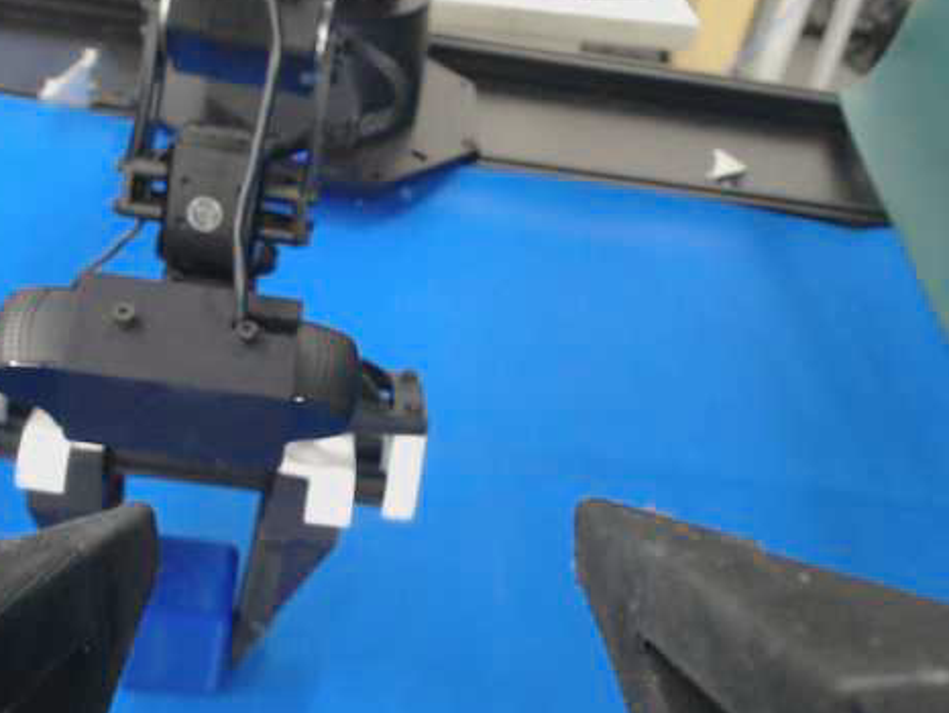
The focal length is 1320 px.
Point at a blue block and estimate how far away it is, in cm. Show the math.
Location: (180, 650)
Endpoints: (170, 690), (199, 542)
Apparent span = √((199 − 170)² + (690 − 542)²) = 151 px
Physical span ≈ 5.0 cm
Depth = focal length × physical span ÷ apparent span = 1320 × 5.0 ÷ 151 = 43.7 cm
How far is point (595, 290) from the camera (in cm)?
69.7
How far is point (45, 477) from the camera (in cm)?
37.2
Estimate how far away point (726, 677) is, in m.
0.110
